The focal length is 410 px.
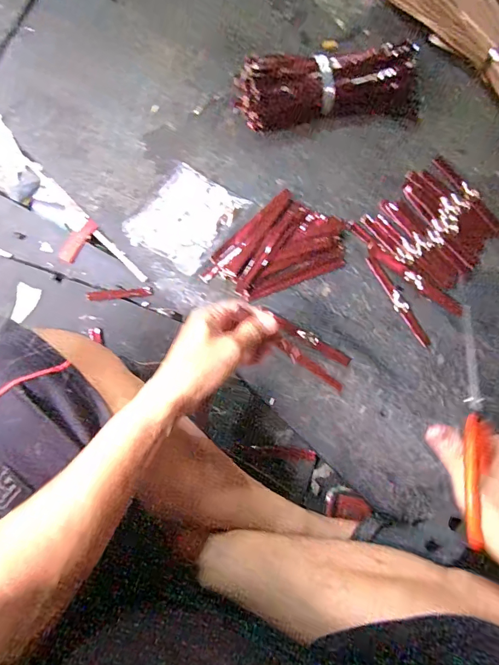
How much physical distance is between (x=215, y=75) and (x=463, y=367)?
1.821 feet

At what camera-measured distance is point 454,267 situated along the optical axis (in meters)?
0.556

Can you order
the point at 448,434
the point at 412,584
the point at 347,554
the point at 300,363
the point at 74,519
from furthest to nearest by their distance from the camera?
the point at 300,363, the point at 347,554, the point at 412,584, the point at 448,434, the point at 74,519

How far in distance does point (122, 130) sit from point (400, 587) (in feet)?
2.226

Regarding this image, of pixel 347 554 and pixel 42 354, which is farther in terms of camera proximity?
pixel 347 554

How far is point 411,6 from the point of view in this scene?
64.4 cm

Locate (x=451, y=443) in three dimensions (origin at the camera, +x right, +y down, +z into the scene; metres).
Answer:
(0.173, 0.096, 0.351)

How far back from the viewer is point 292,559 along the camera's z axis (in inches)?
17.04

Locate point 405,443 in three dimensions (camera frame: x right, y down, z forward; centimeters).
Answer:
(20.1, 14.3, 52.8)

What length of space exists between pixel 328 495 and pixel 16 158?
674mm

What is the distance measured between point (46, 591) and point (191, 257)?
40.3 centimetres

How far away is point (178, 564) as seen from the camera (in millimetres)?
416

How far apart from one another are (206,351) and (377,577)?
0.280 meters

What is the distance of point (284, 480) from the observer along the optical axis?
54.4cm

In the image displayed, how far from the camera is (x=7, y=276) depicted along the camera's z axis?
1.855 feet

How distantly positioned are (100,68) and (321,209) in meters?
0.405

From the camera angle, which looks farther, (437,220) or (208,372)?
(437,220)

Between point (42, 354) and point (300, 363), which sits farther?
point (300, 363)

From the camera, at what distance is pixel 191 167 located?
594mm

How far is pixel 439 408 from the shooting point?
532 millimetres

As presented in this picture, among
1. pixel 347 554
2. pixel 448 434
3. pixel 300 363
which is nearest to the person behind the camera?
pixel 448 434

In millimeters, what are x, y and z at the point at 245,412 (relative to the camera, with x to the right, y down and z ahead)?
(-5, 106, 545)

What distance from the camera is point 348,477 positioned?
0.529m
